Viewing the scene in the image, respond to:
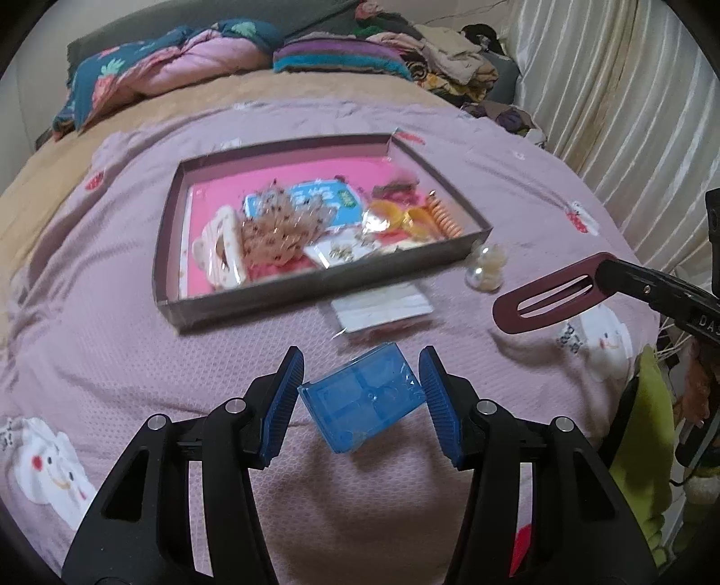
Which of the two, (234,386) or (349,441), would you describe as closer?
(349,441)

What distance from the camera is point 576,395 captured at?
0.601 ft

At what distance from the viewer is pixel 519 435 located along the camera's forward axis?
65mm

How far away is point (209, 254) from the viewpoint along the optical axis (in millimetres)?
191

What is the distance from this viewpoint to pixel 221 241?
0.639ft

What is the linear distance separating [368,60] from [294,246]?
114.0 centimetres

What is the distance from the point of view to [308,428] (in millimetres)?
156

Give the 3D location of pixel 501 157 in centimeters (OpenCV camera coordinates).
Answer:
(28.8, -26.2, 46.4)

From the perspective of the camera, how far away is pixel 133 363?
151 millimetres

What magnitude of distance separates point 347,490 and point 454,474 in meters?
0.071

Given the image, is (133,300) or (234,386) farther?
(133,300)

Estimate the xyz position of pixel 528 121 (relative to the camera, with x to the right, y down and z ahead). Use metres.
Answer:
(1.019, -0.999, 1.218)

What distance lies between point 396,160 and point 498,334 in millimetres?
281

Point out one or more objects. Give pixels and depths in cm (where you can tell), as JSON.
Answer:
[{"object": "clear packet", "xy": [383, 308]}, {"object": "brown tray", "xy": [315, 288], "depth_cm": 20.3}, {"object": "small blue plastic box", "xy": [362, 402], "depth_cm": 9.4}, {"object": "pearl-like clip", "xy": [486, 268], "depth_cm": 23.3}, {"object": "curtain", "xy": [630, 90]}, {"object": "scrunchie", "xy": [279, 230], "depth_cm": 22.0}]

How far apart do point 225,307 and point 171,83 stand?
1167 millimetres

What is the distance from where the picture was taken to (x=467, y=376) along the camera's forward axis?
190 millimetres

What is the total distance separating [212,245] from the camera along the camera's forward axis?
0.194 metres

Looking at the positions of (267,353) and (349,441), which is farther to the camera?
(267,353)
